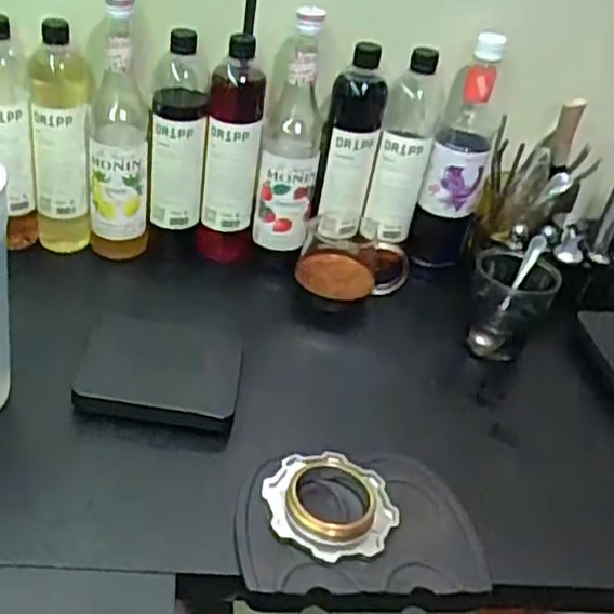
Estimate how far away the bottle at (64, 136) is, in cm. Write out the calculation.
Opposite edges: (58, 18), (68, 254)
Real size: about 26.5 cm
Size in pixels = sqrt((68 - 58)^2 + (254 - 18)^2) = 236 px
Focal length: about 760 px
Distance = focal length * real size / size in pixels = 760 * 26.5 / 236 = 85.3 cm
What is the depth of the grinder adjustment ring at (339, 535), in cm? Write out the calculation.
Opposite edges: (268, 506), (397, 507)
Real size: about 11.2 cm
Size in pixels = sqrt((397 - 268)^2 + (507 - 506)^2) = 129 px
Distance = focal length * real size / size in pixels = 760 * 11.2 / 129 = 66.0 cm
